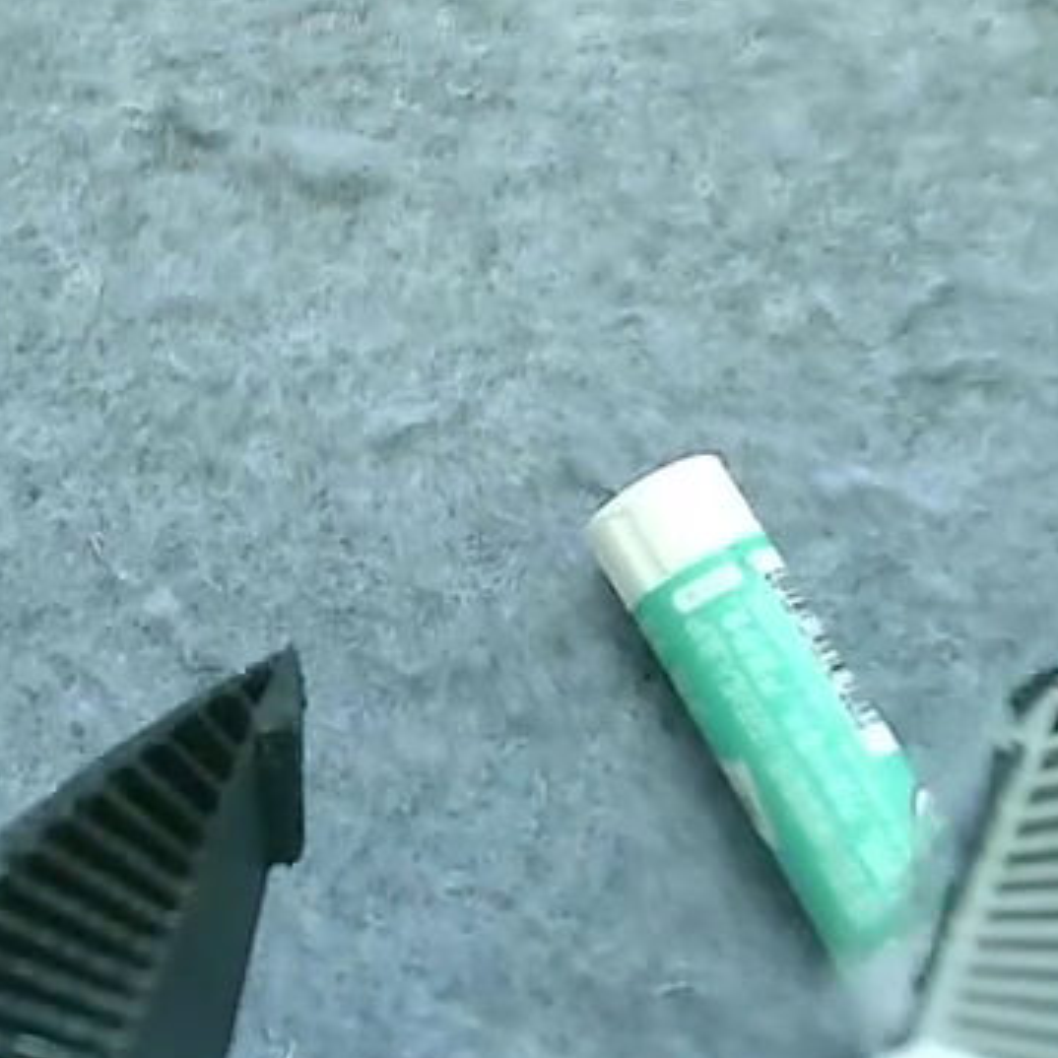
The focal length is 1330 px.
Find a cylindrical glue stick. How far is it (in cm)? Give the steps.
Position in the image: (769, 707)
Edges: (644, 476), (906, 919)
Size in pixels = √((906 − 644)² + (919 − 476)²) = 515 px
Physical size ≈ 5.9 cm
Distance = focal length × physical size / size in pixels = 1330 × 5.9 / 515 = 15.2 cm
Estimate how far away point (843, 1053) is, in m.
0.162
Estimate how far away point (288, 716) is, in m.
0.119
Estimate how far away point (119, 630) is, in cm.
19.7
